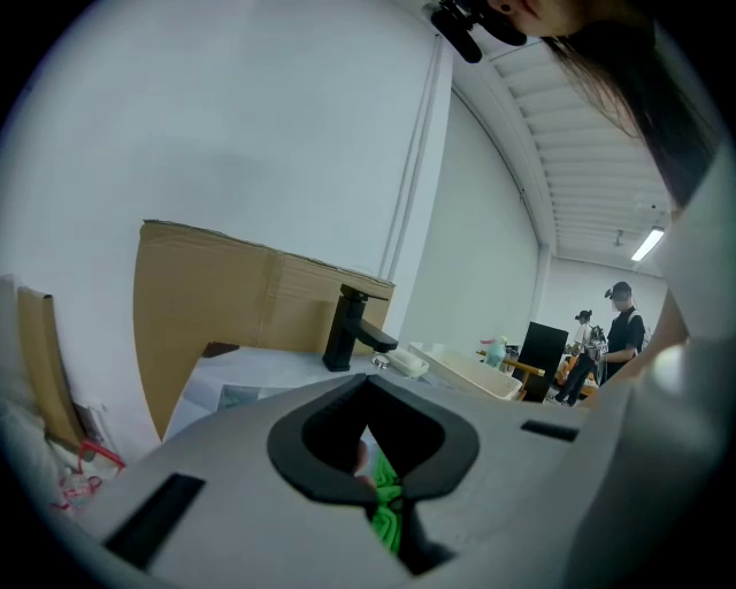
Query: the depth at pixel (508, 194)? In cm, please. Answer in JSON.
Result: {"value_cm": 142.0}
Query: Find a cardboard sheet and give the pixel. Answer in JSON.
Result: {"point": [206, 310]}
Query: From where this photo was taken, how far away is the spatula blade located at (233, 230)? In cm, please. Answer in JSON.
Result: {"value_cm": null}
